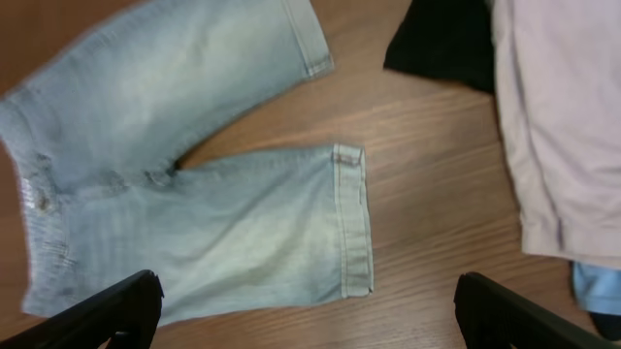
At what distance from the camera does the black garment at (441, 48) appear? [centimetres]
Roughly 35.9 centimetres.
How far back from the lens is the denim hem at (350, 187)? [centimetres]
Looks like 39.0 centimetres.
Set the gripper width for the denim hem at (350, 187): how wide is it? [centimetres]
Best guess: 3.7 centimetres.
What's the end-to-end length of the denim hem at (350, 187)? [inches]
7.2 inches or so.
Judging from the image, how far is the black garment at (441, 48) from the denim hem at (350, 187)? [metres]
0.191 metres
